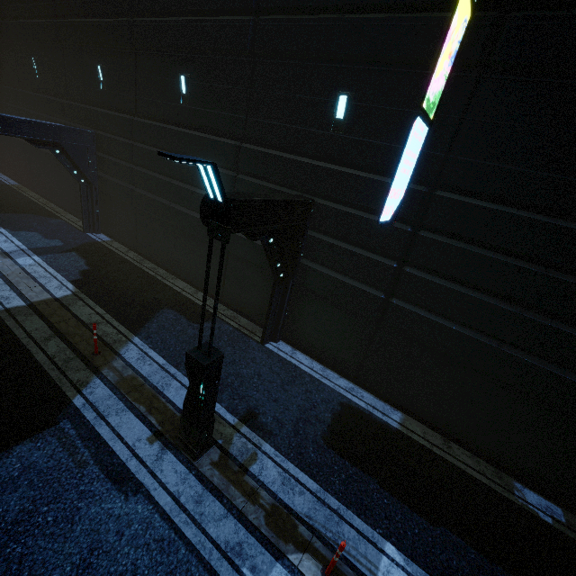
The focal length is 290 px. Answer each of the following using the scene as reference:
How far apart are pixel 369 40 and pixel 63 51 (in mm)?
15609

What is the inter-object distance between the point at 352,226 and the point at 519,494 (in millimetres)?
7580

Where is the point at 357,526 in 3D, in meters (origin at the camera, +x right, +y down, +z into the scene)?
(1.32, 4.49, 5.43)

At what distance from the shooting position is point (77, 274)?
36.9ft

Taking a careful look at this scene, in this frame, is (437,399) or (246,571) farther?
(437,399)

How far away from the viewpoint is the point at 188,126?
10.8m

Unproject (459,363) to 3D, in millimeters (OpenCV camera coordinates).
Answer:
(4367, 1914, 7336)

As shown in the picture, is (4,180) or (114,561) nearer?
(114,561)

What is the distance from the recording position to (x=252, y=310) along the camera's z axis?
10938 mm

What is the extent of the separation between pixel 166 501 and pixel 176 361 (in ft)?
12.1

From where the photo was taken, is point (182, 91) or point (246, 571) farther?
point (182, 91)

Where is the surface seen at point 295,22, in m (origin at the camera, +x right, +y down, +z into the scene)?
(0.20, -6.76, 7.34)

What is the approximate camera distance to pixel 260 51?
809cm

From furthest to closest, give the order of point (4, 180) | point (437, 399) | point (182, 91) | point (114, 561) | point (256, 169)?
1. point (4, 180)
2. point (182, 91)
3. point (256, 169)
4. point (437, 399)
5. point (114, 561)

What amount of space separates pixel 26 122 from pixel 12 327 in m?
8.86

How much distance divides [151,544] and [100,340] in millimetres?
5609

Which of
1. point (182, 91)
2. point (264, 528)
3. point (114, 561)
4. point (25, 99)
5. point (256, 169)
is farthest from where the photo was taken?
point (25, 99)

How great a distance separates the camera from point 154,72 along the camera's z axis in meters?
10.8

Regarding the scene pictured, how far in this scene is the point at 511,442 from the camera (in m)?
7.11

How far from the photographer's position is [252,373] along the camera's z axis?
27.7 ft

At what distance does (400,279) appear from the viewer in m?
7.43

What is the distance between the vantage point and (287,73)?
799 cm

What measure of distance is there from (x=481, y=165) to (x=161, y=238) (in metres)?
12.0
